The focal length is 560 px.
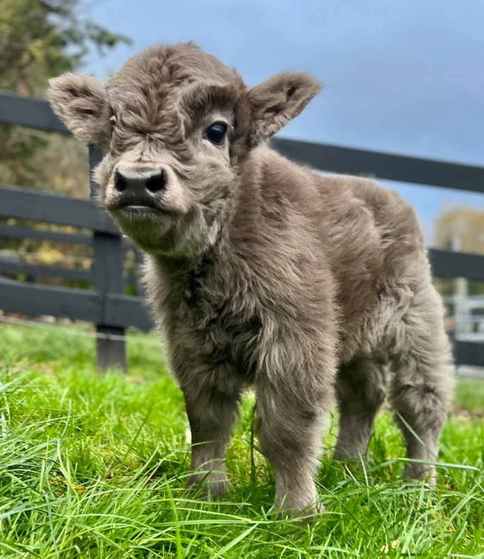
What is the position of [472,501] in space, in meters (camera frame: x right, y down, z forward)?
(1.02, 0.99, 2.47)

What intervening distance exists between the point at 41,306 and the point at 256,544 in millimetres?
4150

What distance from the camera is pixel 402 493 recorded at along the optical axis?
231 centimetres

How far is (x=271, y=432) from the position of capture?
2.18 meters

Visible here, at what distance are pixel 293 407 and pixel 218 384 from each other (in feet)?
1.12

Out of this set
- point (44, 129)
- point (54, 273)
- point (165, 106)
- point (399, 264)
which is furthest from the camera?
point (54, 273)

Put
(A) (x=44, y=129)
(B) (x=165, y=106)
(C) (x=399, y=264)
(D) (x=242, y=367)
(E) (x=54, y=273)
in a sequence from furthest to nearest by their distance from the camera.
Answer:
(E) (x=54, y=273), (A) (x=44, y=129), (C) (x=399, y=264), (D) (x=242, y=367), (B) (x=165, y=106)

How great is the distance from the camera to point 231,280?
2.17m

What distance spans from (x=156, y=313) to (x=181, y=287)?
25 centimetres

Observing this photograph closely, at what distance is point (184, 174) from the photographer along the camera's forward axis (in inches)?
76.5

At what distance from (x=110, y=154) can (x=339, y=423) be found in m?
2.15

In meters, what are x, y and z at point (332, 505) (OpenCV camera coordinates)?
(0.37, 0.92, 2.26)

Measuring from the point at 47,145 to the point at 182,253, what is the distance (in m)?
11.0

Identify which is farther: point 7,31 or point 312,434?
point 7,31

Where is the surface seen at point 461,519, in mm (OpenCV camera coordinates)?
(906, 993, 2297)

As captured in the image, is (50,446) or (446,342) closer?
(50,446)

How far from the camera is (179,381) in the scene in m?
2.43

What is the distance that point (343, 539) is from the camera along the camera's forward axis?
196 cm

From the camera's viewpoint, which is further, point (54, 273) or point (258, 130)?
point (54, 273)

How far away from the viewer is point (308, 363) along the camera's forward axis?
217cm

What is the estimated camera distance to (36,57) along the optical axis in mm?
11122

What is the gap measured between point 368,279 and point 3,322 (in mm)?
5968

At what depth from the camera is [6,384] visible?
2.50 meters
